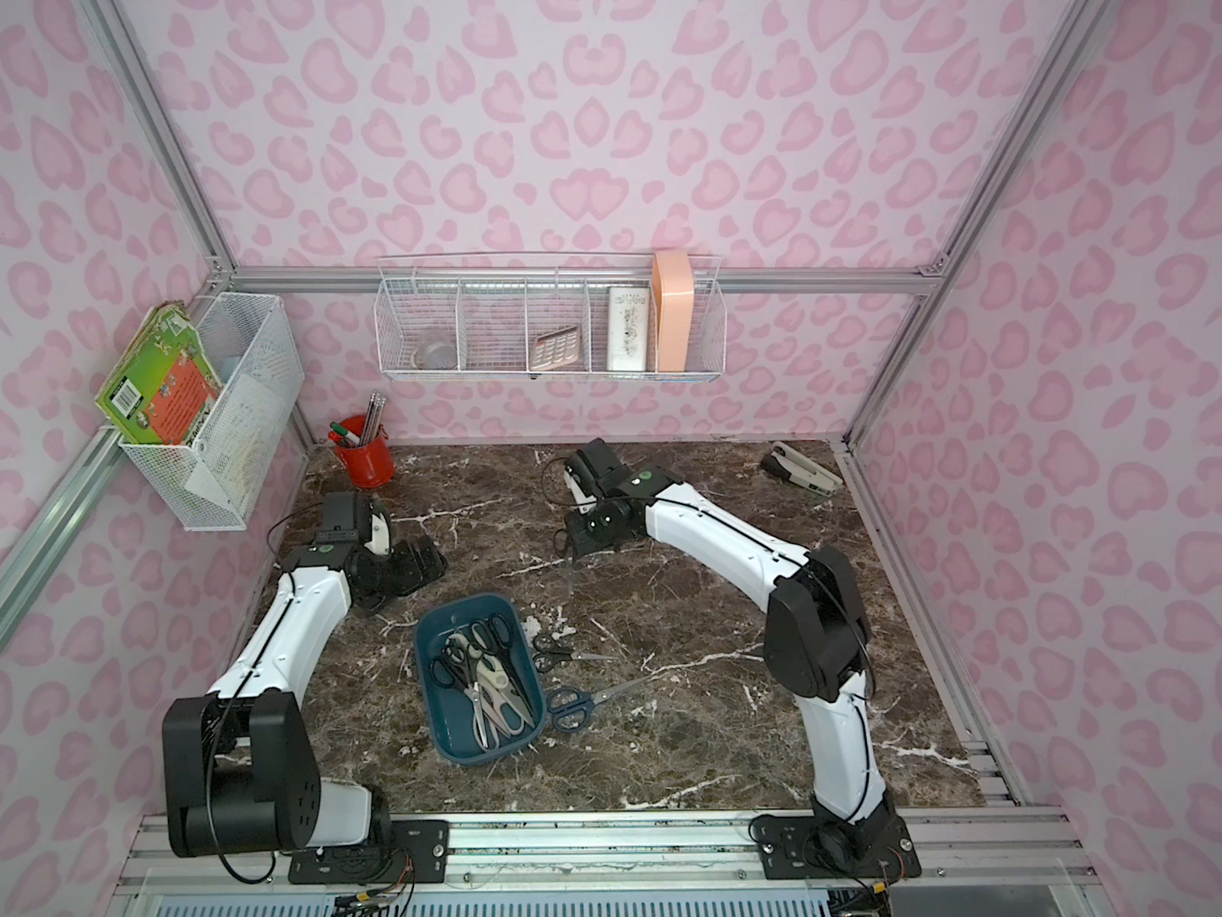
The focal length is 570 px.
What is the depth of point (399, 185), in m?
0.88
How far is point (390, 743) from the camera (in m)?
0.84
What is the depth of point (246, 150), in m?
0.83
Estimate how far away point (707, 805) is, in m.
0.79
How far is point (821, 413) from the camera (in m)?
1.23
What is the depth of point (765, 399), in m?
1.20
